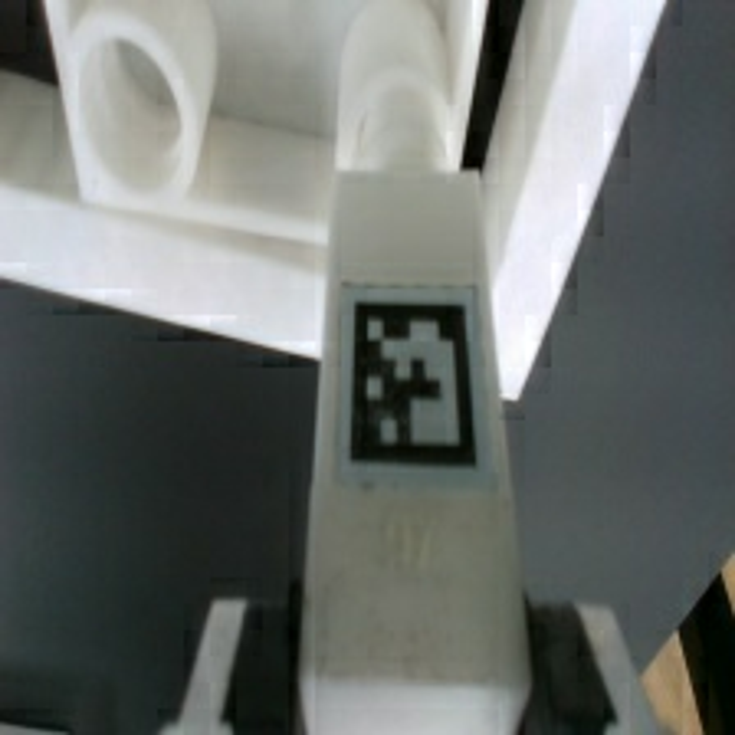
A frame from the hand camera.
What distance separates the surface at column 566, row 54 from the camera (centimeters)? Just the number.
12.5
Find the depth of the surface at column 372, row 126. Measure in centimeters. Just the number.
12.7
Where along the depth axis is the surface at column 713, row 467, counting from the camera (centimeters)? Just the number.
23.6
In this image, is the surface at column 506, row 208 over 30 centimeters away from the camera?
No
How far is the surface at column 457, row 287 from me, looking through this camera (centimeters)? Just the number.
8.7
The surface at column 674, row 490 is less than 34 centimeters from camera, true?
Yes
